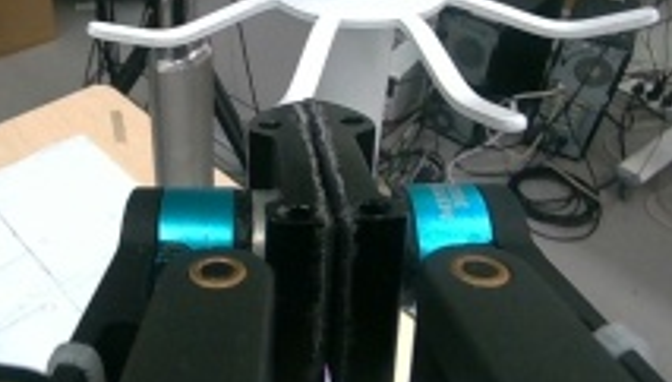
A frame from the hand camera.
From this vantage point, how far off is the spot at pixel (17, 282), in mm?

588

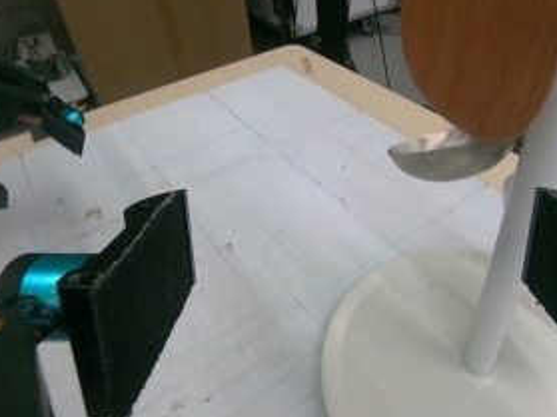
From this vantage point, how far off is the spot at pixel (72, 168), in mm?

530

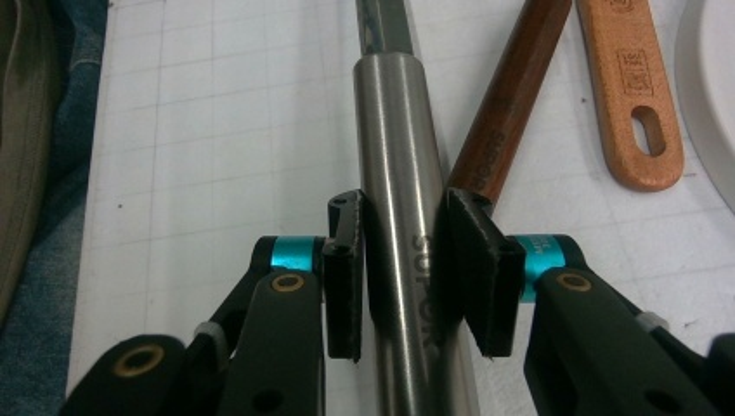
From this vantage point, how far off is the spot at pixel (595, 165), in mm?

137

